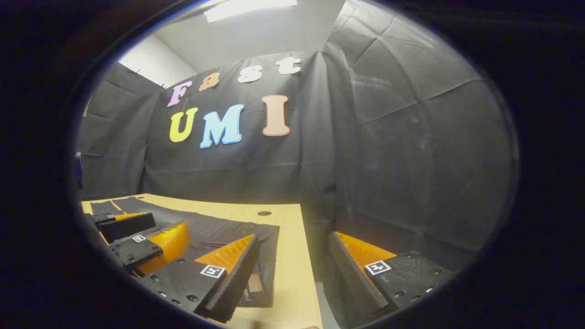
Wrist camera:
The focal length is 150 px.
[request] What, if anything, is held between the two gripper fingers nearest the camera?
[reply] Nothing
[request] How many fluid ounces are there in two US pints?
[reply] Two US pints contain 32 US fluid ounces.
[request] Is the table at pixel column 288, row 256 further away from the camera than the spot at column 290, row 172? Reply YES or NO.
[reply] NO
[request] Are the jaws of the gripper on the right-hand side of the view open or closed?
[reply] The jaws of the gripper are open.
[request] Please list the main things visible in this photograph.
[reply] Colourful letters, black curtains, a wooden table, dark cloth, gripper jaws, a ceiling light
